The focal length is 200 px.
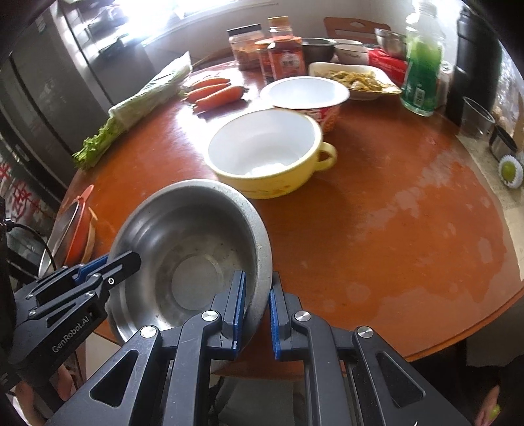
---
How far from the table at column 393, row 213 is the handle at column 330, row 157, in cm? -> The 3D distance between the handle at column 330, row 157 and the table at column 393, row 213 comes to 8.1 cm.
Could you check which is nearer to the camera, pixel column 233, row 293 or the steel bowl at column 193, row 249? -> Of pixel column 233, row 293 and the steel bowl at column 193, row 249, the camera is closer to pixel column 233, row 293.
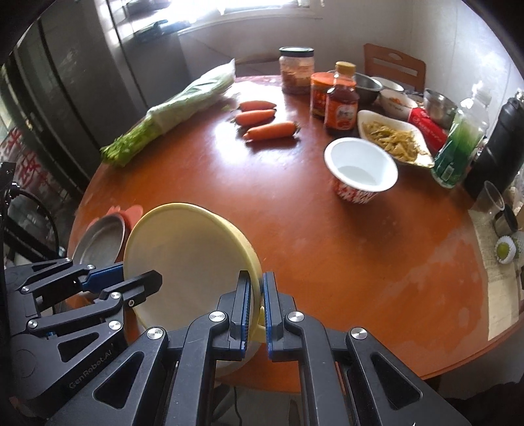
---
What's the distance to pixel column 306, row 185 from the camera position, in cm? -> From the lens, pixel column 306, row 185 is about 30.0 cm away.
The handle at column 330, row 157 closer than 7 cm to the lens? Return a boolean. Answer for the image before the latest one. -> false
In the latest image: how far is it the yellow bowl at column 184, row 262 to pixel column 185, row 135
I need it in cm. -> The straight-line distance between the yellow bowl at column 184, row 262 and pixel column 185, row 135 is 37.3 cm.
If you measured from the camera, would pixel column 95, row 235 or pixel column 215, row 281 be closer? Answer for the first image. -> Pixel column 95, row 235 and pixel column 215, row 281 differ in depth, and the closer of them is pixel column 215, row 281.
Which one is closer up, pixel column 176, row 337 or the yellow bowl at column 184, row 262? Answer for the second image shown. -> Between pixel column 176, row 337 and the yellow bowl at column 184, row 262, the one more in the foreground is pixel column 176, row 337.
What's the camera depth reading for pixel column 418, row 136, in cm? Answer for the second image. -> Relative to the camera, pixel column 418, row 136 sits at a depth of 30.9 cm.
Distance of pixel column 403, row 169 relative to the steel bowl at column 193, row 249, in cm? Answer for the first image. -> The 3D distance between the steel bowl at column 193, row 249 and pixel column 403, row 169 comes to 23.8 cm.
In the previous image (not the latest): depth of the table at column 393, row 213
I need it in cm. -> The table at column 393, row 213 lies at roughly 16.1 cm from the camera.
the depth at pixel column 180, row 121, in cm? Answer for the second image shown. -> Looking through the camera, pixel column 180, row 121 is about 44.2 cm away.
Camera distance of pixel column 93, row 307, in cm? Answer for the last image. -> Along the camera's viewing axis, pixel column 93, row 307 is 8.0 cm out.
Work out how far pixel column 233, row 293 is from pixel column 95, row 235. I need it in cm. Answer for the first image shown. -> The distance from pixel column 233, row 293 to pixel column 95, row 235 is 27.7 cm.
